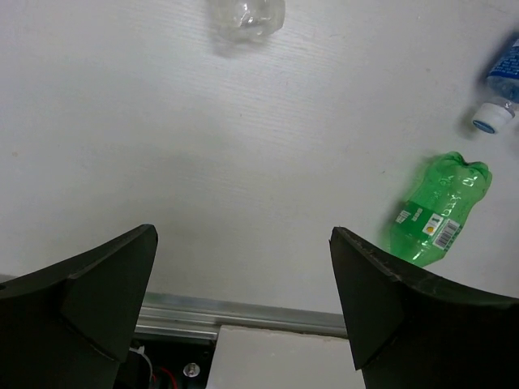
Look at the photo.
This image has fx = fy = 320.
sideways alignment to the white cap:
right: 25.2 cm
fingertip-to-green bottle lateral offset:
right: 18.1 cm
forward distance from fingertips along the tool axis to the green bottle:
10.0 cm
